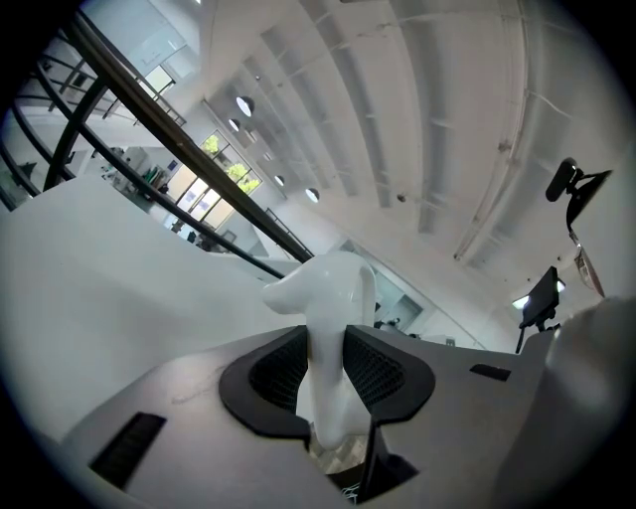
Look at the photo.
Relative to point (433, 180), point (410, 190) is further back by 0.78m.
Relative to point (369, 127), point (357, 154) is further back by 0.95m.
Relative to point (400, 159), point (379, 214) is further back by 1.98m.
